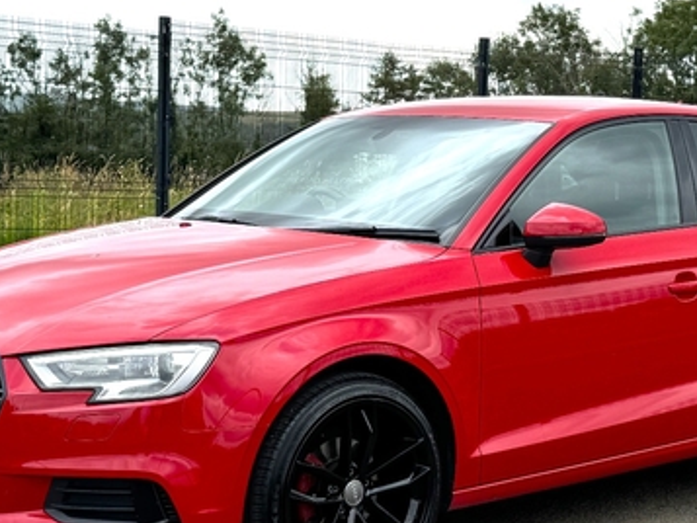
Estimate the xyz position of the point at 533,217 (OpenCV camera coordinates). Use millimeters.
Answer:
(621, -147, 4868)

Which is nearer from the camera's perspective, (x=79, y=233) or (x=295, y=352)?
(x=295, y=352)

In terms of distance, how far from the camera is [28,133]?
11.0 metres

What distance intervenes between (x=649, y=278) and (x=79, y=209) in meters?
6.39

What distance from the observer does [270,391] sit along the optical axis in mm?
4203

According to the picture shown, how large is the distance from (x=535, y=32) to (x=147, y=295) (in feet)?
253

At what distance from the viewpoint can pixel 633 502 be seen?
19.4 feet

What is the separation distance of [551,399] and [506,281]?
18.2 inches

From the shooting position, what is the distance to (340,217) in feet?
17.0

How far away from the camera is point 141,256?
476 centimetres

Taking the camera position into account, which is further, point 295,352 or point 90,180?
point 90,180

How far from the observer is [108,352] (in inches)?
162

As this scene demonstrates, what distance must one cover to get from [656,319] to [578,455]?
0.59 meters

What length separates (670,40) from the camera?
2995 inches

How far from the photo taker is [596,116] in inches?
218

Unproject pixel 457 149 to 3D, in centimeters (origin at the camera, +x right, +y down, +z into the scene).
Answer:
(40, -41, 538)

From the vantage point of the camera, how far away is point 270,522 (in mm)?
4261

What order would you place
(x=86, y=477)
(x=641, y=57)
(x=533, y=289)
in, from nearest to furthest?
(x=86, y=477) < (x=533, y=289) < (x=641, y=57)

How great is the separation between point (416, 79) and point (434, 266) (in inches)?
305

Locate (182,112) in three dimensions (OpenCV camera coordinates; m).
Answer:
(-1.29, -1.16, 11.45)

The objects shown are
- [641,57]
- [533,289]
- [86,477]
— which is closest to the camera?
[86,477]

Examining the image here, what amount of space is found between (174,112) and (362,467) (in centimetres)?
729

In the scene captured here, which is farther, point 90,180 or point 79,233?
point 90,180
